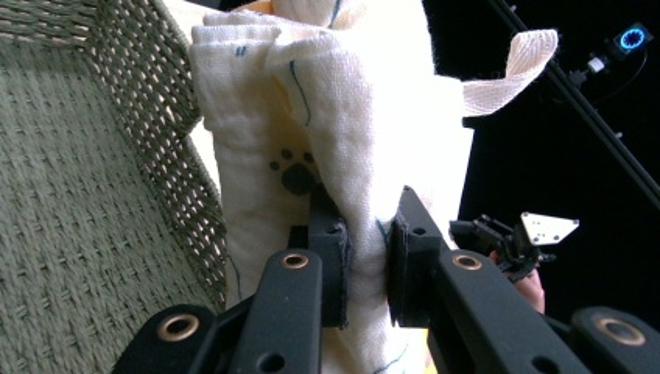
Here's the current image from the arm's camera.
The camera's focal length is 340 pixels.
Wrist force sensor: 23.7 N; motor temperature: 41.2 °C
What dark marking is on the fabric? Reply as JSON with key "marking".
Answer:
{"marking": "paw print"}
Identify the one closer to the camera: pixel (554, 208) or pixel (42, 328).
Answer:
pixel (42, 328)
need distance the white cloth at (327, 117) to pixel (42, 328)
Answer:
215 millimetres
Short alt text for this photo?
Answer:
Gripper holding folded cloth beside woven basket
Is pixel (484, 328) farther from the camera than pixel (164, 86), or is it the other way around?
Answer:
pixel (164, 86)
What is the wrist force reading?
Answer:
The wrist force sensor reads 23.7 N.
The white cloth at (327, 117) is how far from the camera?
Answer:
80 millimetres
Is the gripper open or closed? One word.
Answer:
Closed
